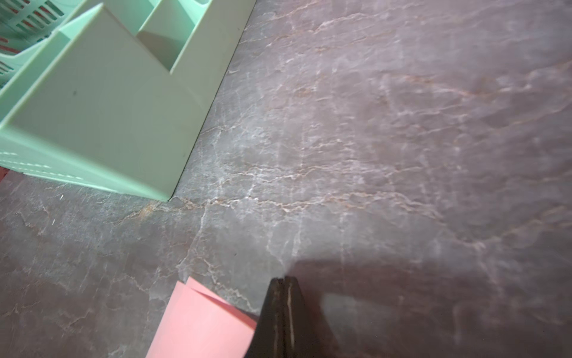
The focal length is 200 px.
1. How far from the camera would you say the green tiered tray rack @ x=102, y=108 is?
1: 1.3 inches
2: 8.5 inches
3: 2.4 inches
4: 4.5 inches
4: 4.5 inches
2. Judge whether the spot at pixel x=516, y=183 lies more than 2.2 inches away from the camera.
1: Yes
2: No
1: Yes
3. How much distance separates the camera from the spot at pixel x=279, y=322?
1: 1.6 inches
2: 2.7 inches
2: 2.7 inches
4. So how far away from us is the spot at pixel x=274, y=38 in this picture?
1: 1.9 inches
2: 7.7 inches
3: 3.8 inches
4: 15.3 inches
2: 7.7 inches
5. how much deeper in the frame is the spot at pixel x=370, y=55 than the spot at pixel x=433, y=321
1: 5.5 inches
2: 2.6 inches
2: 2.6 inches
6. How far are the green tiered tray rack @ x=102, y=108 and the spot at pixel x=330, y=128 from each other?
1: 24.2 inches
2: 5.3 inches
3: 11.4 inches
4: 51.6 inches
2: 5.3 inches
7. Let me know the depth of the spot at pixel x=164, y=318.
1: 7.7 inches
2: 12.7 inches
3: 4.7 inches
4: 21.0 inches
3: 4.7 inches
